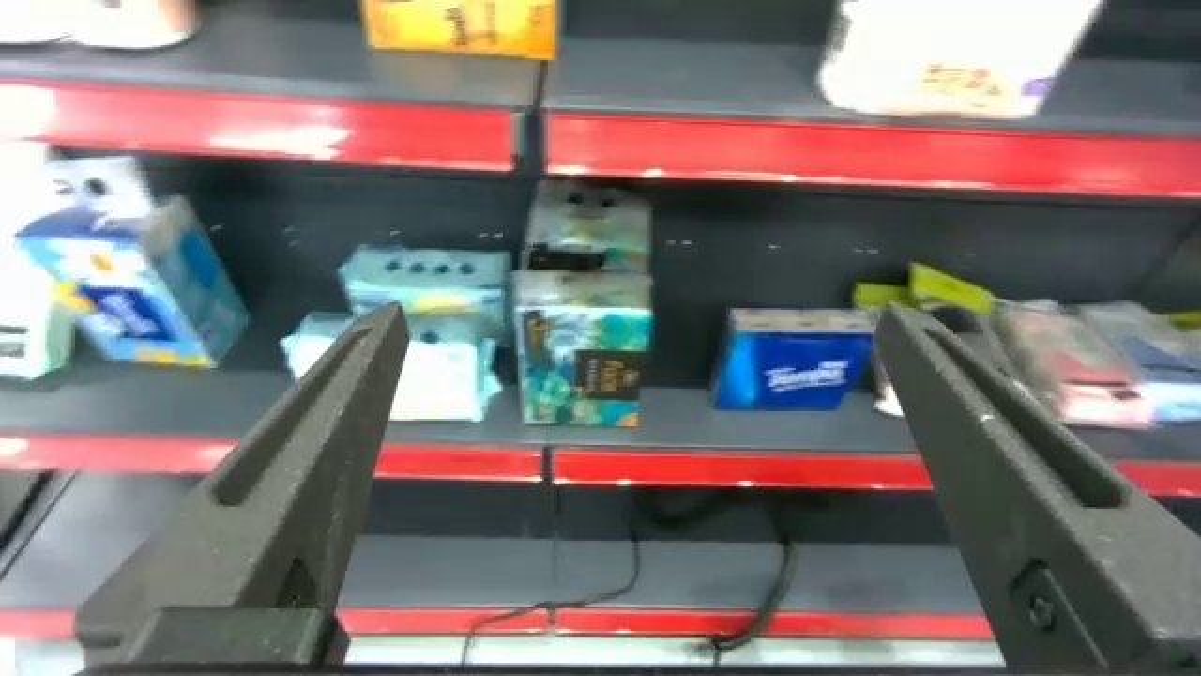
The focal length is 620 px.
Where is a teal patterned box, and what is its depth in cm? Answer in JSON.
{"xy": [586, 320], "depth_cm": 61.1}
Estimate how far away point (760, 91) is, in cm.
46.2
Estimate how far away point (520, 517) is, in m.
1.039
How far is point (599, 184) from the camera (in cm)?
79.8
